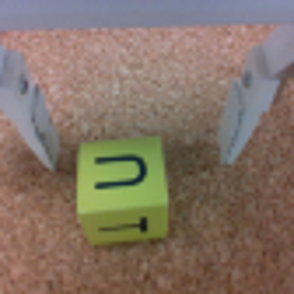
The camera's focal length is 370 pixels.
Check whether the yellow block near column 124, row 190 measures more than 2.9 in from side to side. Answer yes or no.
No.

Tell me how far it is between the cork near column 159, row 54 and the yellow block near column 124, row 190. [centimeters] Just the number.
12.6

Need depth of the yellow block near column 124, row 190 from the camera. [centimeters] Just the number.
14.5

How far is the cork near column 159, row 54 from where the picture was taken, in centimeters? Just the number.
24.2

